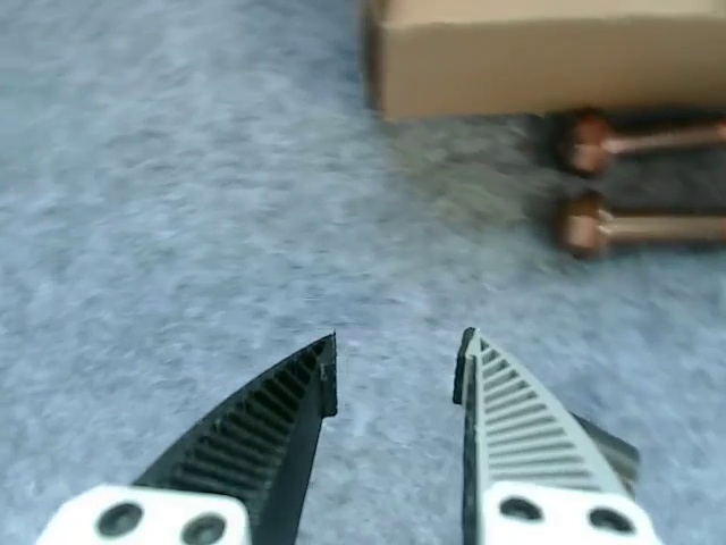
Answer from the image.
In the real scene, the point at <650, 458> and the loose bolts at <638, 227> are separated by 66 mm, point to point.
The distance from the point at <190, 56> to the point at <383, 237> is 80 mm.
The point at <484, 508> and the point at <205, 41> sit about 145 mm from each other.
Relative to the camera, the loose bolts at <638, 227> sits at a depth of 140 mm.
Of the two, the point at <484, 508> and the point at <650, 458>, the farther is the point at <650, 458>.
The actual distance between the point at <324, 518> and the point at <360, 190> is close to 96 mm.
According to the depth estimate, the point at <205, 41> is 155 mm from the camera.
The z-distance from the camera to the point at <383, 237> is 151 mm.
